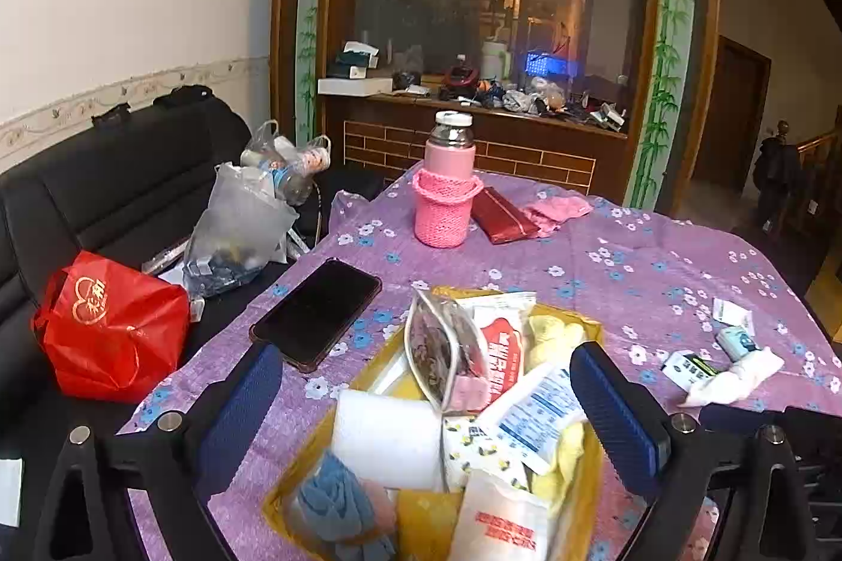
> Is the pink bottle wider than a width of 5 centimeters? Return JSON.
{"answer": true}
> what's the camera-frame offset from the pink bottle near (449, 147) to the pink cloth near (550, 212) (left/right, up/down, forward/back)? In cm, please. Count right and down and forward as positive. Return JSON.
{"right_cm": 17.7, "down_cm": 7.3, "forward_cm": 12.9}
